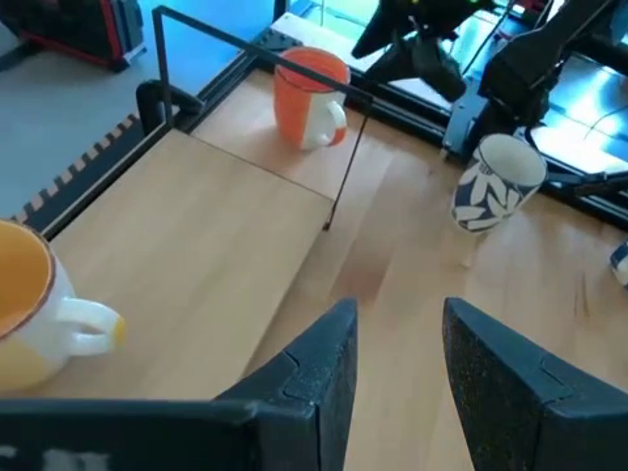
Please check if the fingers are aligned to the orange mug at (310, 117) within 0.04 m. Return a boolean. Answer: False
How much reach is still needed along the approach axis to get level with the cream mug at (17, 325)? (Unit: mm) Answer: About 92 mm
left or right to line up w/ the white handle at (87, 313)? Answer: Left
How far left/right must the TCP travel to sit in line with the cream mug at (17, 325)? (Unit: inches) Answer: Left: 7.4 in
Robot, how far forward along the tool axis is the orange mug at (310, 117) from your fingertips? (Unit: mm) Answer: About 414 mm
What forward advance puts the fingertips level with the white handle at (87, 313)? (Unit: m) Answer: About 0.122 m
